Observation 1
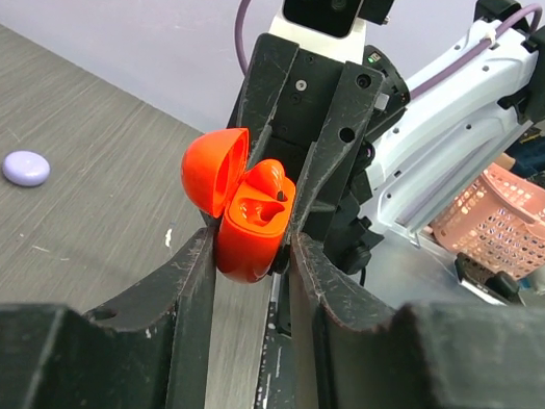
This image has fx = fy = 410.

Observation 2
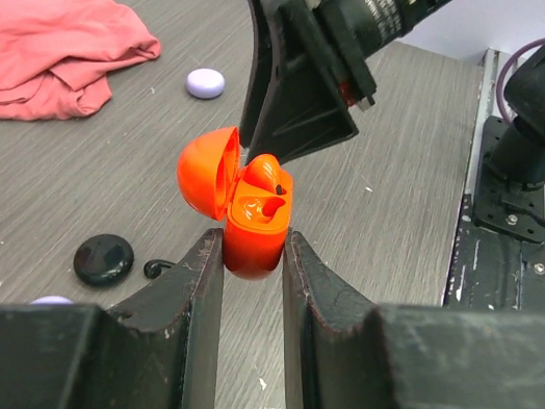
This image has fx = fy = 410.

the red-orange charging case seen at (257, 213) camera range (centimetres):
13.0
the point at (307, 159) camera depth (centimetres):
46.7
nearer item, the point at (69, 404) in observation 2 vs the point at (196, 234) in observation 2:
point at (69, 404) in observation 2
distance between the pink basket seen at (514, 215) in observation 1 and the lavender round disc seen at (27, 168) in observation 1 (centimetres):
83.6
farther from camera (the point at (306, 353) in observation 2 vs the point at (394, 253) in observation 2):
point at (394, 253) in observation 2
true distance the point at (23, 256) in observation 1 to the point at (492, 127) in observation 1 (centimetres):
49.6
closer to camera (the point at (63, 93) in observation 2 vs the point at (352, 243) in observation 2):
point at (352, 243) in observation 2
